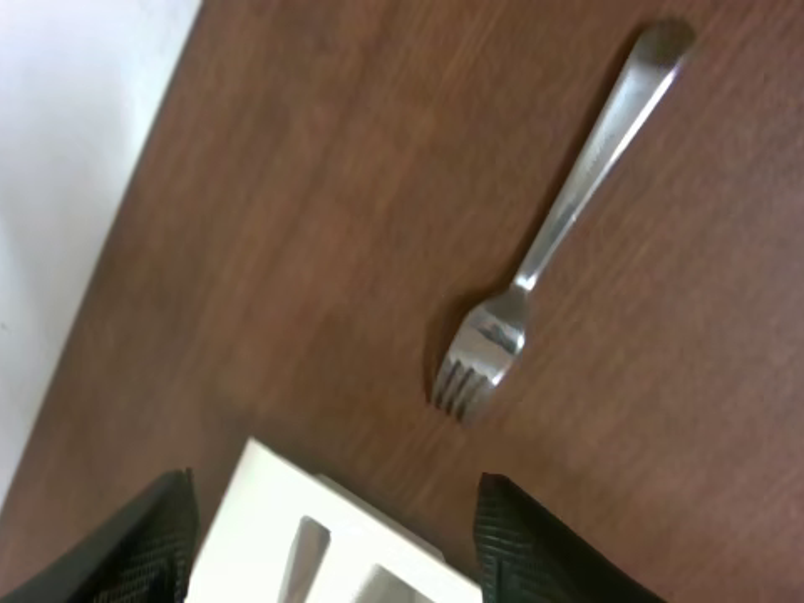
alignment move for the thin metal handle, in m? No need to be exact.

0.13 meters to the right and 0.08 meters up

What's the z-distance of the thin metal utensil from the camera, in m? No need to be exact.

About 0.25 meters

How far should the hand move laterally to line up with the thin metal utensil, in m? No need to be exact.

0.07 meters to the right

